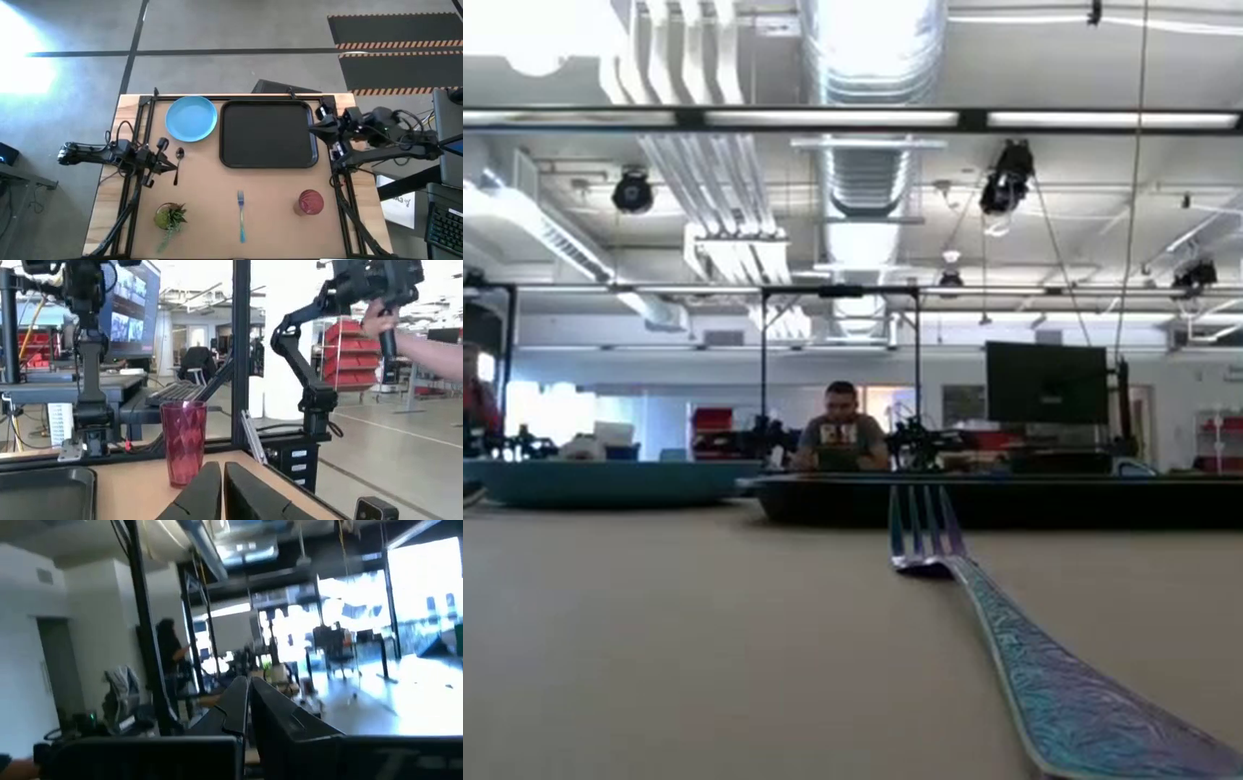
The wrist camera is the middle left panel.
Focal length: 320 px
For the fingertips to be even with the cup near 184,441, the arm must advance 40.4cm.
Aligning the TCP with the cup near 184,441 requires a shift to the left.
